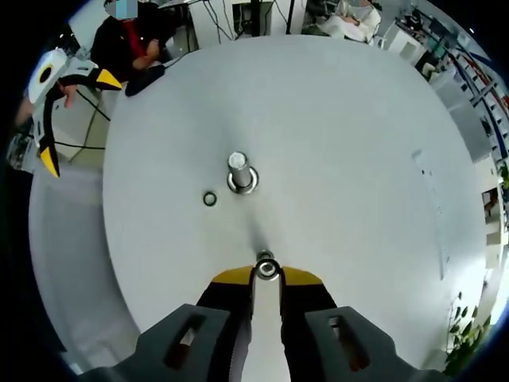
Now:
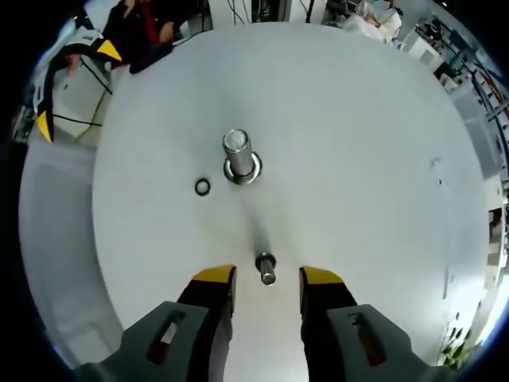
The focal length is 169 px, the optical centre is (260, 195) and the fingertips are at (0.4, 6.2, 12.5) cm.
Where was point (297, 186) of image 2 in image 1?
[290, 191]
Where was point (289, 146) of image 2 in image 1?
[281, 155]
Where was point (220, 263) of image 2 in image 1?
[237, 265]
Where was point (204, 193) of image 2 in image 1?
[211, 204]
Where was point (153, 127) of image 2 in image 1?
[156, 148]
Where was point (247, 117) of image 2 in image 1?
[243, 130]
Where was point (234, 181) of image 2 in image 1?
[236, 191]
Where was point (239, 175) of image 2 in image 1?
[241, 186]
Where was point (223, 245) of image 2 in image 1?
[231, 249]
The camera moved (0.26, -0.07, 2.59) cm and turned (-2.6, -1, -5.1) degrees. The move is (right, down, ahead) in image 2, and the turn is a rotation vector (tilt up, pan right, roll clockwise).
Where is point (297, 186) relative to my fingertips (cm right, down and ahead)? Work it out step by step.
Same point in image 1: (290, 191)
Lens distortion: small
Without the rotation = (290, 191) rotated by (2.6, 1, 5.1) degrees = (294, 186)
Disparity in x = 294 - 297 = -3 px, too small to triangulate
Estimated depth ≈ 16.9 cm
Right of the camera = (x - centre x) * depth / focal length = (297 - 260) * 16.9 / 169 = 3.7 cm
Down from the camera = (y - centre y) * depth / focal length = (186 - 195) * 16.9 / 169 = -0.9 cm
From the fingertips = (right, down, depth) - fingertips = (3.7, -0.9, 16.9) - (0.4, 6.2, 12.5) = (3.3, -7.1, 4.4) cm
Between the fingers? no
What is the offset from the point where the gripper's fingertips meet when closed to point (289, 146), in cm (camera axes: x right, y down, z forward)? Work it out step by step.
Same point in image 1: (281, 155)
Lens distortion: small
Without the rotation = (281, 155) rotated by (2.6, 1, 5.1) degrees = (288, 149)
Disparity in y = 149 - 146 = 3 px, too small to triangulate
Estimated depth ≈ 17.8 cm
Right of the camera ≈ 3.2 cm
Down from the camera ≈ -5.4 cm
From the fingertips = (right, down, depth) - fingertips = (3.2, -5.4, 17.8) - (0.4, 6.2, 12.5) = (2.8, -11.6, 5.3) cm
Between the fingers? no
